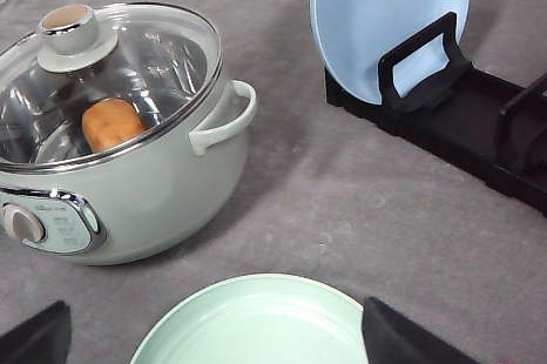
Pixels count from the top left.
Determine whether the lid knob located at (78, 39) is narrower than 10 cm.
Yes.
